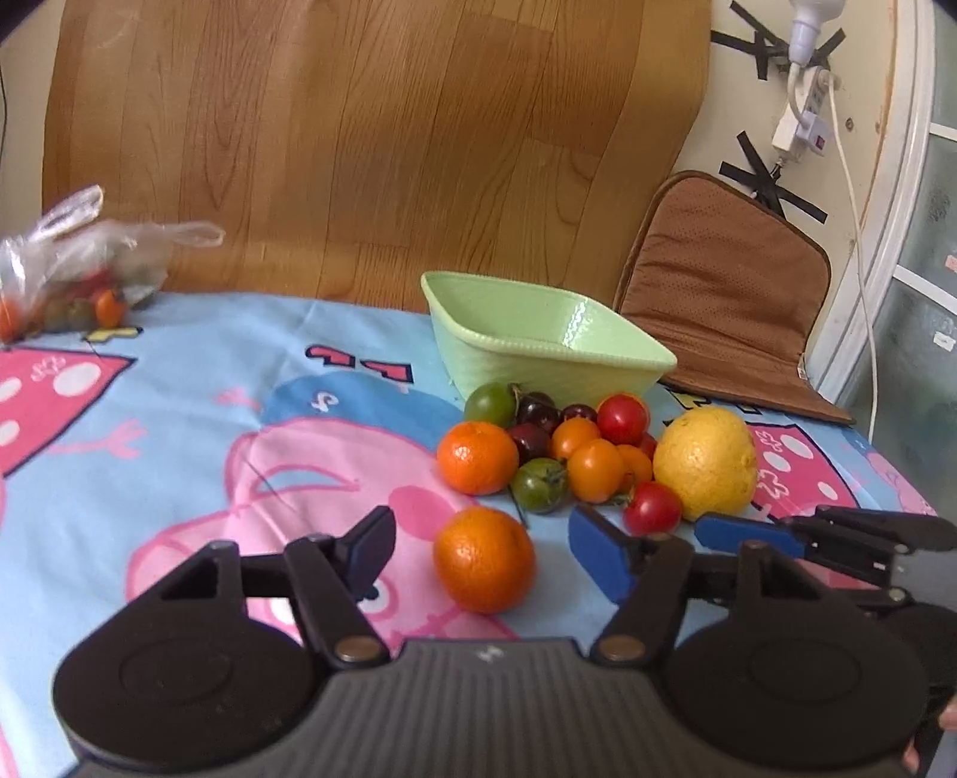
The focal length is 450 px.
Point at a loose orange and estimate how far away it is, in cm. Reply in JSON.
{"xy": [484, 559], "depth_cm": 14.8}
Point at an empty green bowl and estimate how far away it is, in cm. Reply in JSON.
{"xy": [555, 353], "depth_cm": 25.9}
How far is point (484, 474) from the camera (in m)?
0.209
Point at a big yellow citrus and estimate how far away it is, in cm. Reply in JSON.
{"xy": [705, 464], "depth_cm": 21.4}
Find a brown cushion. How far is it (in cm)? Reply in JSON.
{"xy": [724, 298], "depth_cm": 52.0}
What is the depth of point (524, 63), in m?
0.331
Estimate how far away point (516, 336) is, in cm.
41.9
